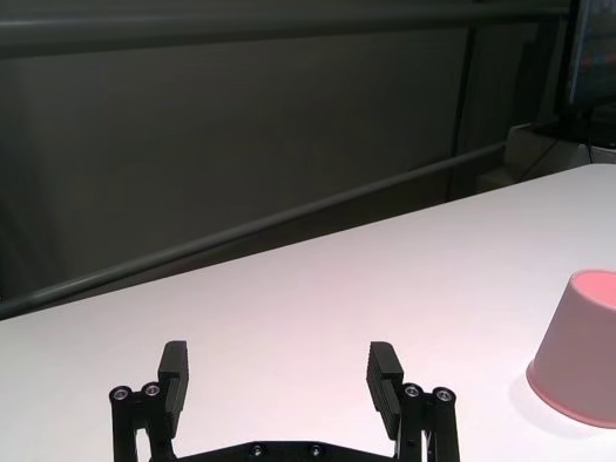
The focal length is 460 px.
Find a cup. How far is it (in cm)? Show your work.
Location: (580, 372)
Edges: (580, 271), (580, 420)
Size in pixels = 420 - 271 = 149 px
Actual size ≈ 9.6 cm
Depth = focal length · actual size / size in pixels = 460 · 9.6 / 149 = 29.6 cm
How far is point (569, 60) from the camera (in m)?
0.932
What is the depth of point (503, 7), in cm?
106.5
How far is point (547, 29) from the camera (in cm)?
125.8
